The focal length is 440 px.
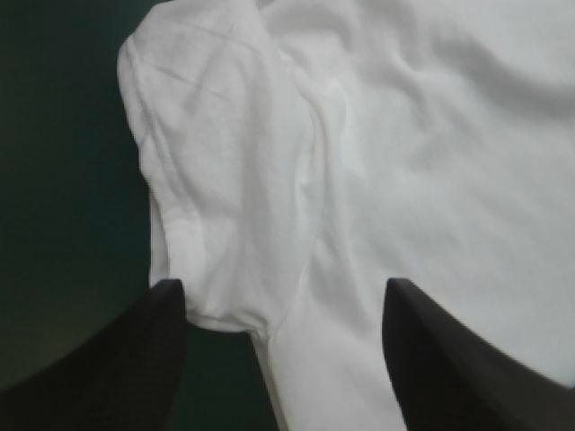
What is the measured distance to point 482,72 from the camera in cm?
25.7

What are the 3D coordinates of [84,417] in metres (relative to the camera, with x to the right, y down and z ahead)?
(-0.028, 0.031, 0.062)

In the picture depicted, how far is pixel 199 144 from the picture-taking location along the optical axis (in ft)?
0.721

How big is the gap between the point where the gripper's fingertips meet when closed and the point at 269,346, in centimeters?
11.4

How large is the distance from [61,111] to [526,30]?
0.874ft

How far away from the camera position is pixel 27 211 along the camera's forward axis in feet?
0.777

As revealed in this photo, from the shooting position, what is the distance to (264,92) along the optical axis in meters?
0.217

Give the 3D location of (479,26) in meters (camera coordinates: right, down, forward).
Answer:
(0.112, -0.096, 0.258)

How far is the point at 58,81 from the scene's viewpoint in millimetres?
247

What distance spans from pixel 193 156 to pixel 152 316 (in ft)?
0.444

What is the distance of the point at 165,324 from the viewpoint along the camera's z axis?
0.100 metres

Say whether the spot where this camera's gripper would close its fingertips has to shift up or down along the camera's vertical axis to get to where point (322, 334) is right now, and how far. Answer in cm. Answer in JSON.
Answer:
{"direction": "down", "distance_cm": 4.2}

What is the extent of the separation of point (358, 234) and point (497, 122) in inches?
4.11

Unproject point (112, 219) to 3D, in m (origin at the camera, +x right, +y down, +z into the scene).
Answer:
(-0.092, 0.014, 0.239)

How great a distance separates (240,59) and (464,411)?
0.618ft

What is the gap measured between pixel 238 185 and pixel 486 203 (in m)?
0.139

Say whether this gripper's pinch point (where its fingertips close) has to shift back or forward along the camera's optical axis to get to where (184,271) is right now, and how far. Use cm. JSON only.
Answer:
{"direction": "forward", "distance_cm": 9.8}

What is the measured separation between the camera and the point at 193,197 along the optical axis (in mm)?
226

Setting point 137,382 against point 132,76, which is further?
point 132,76

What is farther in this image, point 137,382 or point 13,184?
point 13,184

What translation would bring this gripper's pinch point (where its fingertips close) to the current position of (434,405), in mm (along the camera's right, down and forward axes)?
(27, 9, -34)

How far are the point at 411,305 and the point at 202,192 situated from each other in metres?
0.146

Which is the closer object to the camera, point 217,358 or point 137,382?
point 137,382

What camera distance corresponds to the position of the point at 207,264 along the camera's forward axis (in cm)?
22.2

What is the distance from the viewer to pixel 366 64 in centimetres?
25.7
